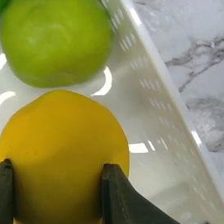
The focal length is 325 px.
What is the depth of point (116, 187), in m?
0.109
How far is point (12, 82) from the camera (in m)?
0.253
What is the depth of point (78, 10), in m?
0.186
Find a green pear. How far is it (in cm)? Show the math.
Location: (54, 28)
Opposite edges: (0, 36), (112, 36)
Apparent size = 112 - 0 = 112 px
Physical size ≈ 6.8 cm
Distance = focal length · physical size / apparent size = 325 · 6.8 / 112 = 19.7 cm
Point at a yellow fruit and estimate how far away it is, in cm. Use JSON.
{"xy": [58, 144], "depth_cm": 13.6}
